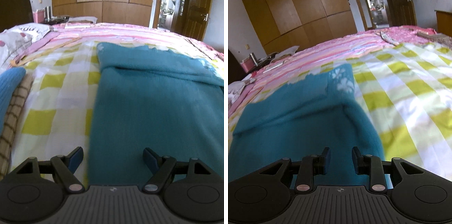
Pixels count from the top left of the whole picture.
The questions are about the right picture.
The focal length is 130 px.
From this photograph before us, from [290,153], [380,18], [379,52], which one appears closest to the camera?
[290,153]

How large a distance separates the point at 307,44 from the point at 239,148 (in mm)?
2083

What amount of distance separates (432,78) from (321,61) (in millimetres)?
491

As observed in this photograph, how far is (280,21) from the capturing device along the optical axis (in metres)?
1.56

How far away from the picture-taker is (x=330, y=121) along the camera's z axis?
0.24 metres

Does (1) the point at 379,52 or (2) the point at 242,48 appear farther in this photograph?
(2) the point at 242,48

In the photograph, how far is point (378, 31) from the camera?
884mm

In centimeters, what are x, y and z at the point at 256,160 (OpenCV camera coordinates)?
(-18.6, 10.3, 22.4)

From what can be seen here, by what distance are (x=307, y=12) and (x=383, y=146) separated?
7.282ft

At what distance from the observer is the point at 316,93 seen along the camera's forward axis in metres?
0.31

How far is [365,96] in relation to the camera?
0.28m

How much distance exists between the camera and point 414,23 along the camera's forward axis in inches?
61.84

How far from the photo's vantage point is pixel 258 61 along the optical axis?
1317 millimetres

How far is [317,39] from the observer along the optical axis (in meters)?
1.89

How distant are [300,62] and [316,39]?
1.46 metres

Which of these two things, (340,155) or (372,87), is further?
(372,87)

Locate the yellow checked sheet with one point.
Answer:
[418,103]

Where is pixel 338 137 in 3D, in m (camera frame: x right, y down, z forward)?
(-0.002, 0.042, 0.209)
